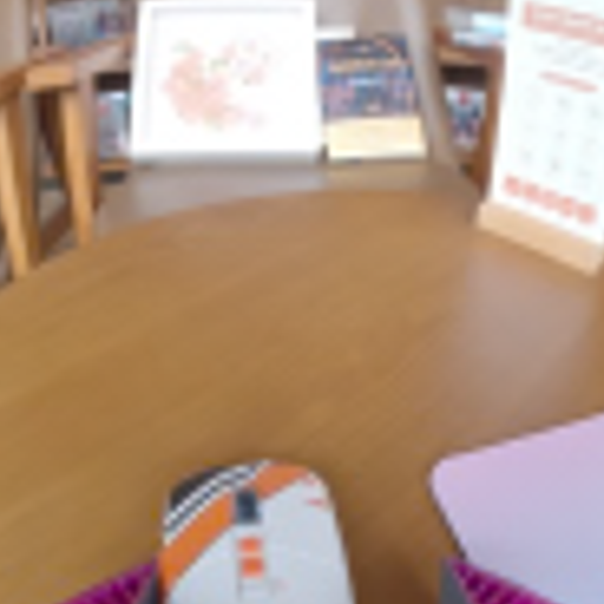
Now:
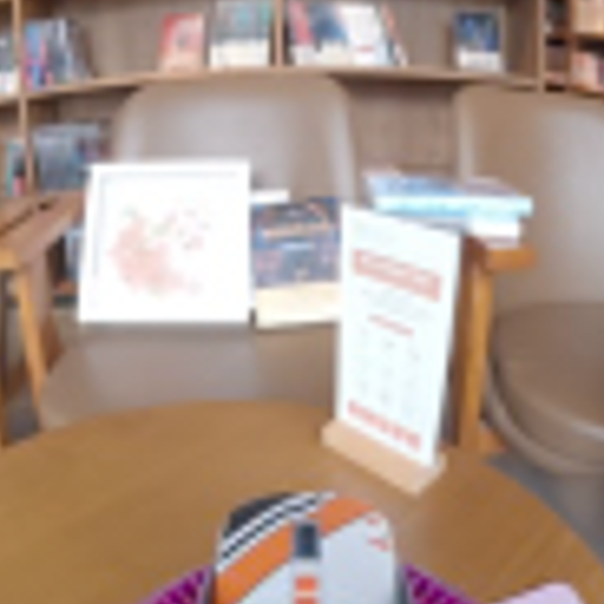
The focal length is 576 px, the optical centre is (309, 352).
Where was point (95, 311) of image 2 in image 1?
[147, 144]
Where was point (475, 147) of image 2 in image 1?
hidden
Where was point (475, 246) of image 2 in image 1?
hidden
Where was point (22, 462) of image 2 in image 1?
[109, 253]
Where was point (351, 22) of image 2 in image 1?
out of view
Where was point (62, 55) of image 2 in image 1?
out of view
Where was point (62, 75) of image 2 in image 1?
out of view
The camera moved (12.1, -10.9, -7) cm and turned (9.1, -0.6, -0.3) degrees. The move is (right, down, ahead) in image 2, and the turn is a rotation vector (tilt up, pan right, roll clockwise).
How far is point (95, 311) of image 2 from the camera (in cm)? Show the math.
Match in image 1: (147, 144)
Lens distortion: too large to triangulate
Depth by eye ≈ 90.6 cm
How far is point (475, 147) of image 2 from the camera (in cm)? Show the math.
Match in image 1: hidden, so can't triangulate
Depth by eye ≈ 96.9 cm
